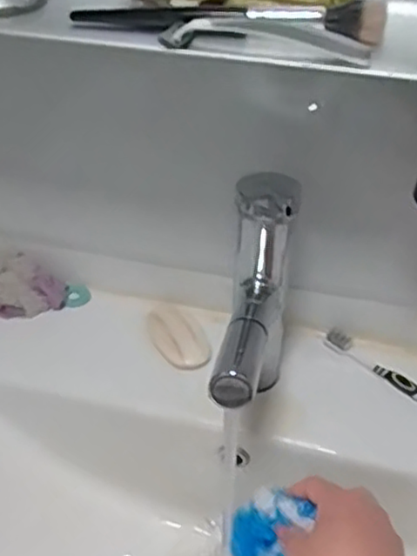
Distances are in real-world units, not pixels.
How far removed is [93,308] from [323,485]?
31.5 centimetres

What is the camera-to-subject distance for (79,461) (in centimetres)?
63.6

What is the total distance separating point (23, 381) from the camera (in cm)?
64.0

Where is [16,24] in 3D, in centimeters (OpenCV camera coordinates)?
(-12.3, -16.0, 45.1)

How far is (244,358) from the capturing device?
0.431 meters

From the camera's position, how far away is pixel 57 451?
2.080 feet

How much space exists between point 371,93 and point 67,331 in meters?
0.368

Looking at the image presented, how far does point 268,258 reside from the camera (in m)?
0.509

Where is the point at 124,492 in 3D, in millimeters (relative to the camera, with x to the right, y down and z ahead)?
(-84, 214, 651)

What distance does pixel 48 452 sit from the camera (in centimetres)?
63.5

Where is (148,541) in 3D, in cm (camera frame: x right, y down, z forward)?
(-5.9, 26.0, 63.7)

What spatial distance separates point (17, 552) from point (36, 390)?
0.507 feet

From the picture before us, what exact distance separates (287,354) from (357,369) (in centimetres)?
6.8

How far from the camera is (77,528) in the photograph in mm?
629

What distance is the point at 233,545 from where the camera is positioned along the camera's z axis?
0.507 meters

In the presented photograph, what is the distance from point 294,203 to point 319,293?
0.155 m

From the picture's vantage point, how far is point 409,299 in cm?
60.4
